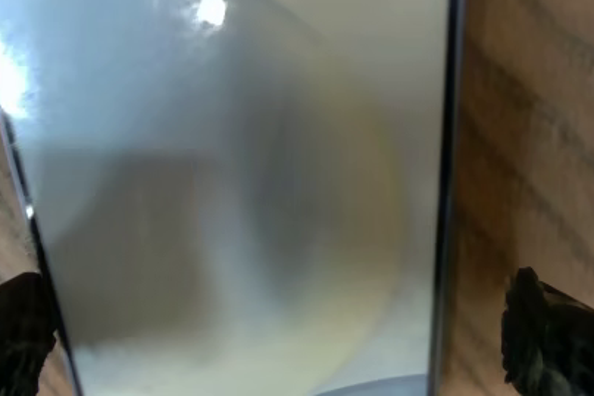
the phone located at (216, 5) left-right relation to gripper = Left
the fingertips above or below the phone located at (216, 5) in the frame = Below
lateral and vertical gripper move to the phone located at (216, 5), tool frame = Left: 10 millimetres, up: 56 millimetres
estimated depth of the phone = 78 millimetres
